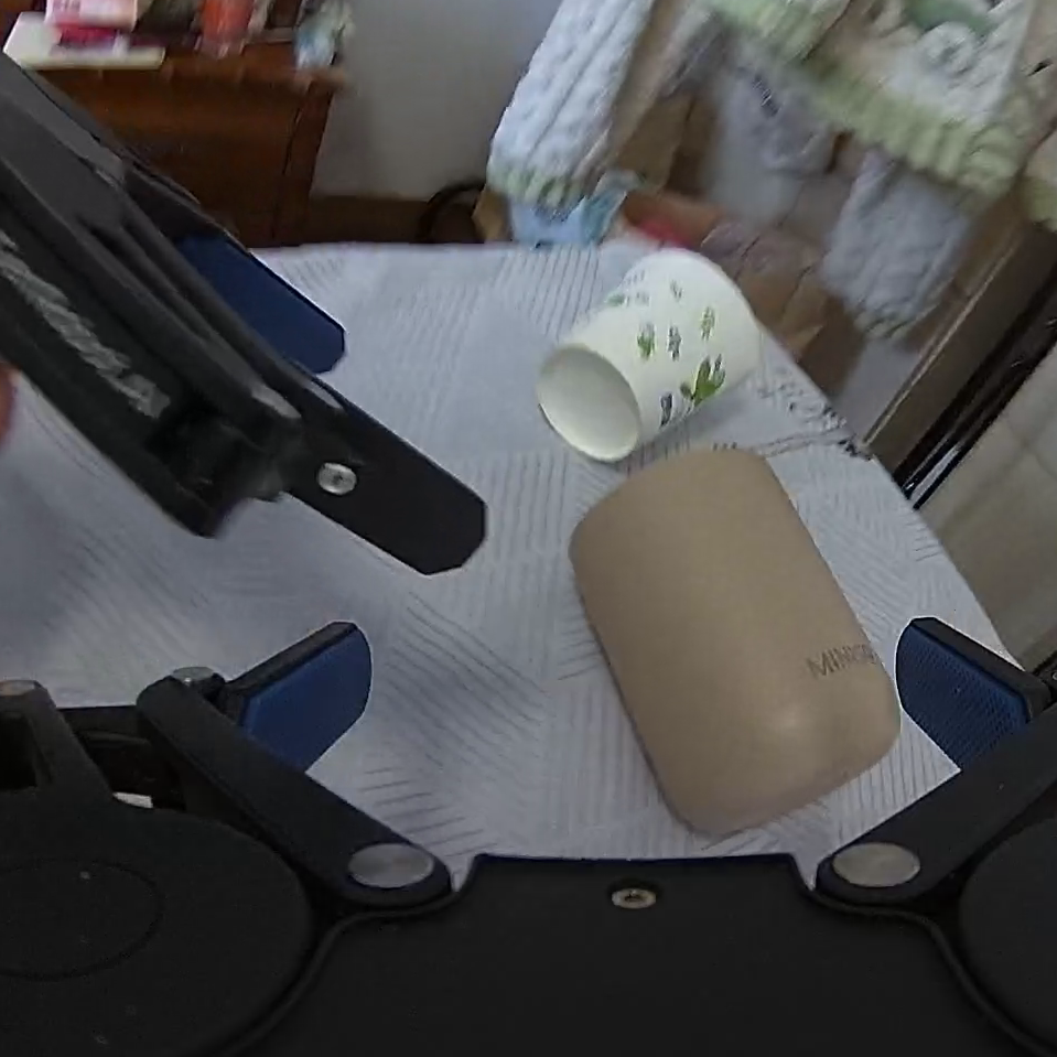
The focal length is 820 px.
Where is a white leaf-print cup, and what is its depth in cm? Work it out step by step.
Position in the image: (672, 338)
Endpoints: (556, 429), (736, 285)
Span in pixels = √((736 − 556)² + (429 − 285)²) = 231 px
Physical span ≈ 9.7 cm
Distance = focal length × physical span ÷ span in pixels = 820 × 9.7 ÷ 231 = 34.4 cm
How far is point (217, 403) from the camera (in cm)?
9.5
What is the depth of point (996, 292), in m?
1.07
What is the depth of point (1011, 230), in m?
0.98
